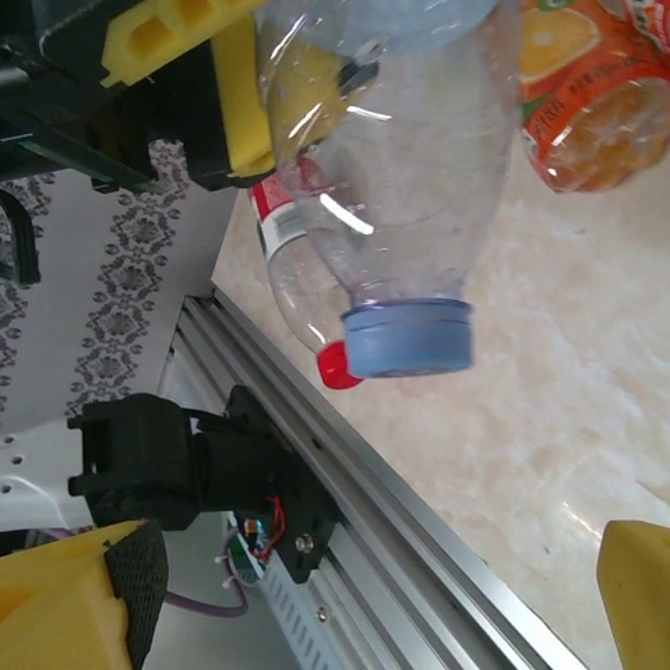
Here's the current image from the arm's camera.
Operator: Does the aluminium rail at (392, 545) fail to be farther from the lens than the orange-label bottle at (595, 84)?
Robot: No.
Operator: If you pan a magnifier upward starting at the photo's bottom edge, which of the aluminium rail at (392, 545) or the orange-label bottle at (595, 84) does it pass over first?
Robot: The aluminium rail.
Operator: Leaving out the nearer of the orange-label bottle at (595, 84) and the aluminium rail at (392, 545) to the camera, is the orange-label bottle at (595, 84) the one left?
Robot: No.
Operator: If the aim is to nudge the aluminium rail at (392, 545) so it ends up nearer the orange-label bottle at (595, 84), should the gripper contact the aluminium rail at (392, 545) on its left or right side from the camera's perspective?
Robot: Left.
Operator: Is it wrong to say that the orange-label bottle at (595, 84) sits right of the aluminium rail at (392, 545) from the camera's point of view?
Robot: No.
